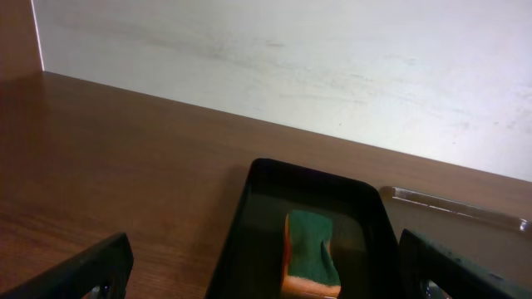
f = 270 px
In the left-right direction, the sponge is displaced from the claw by forty-two millimetres right.
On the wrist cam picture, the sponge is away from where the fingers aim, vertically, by one hundred fifty millimetres down.
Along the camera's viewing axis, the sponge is two hundred fifty-four millimetres out.
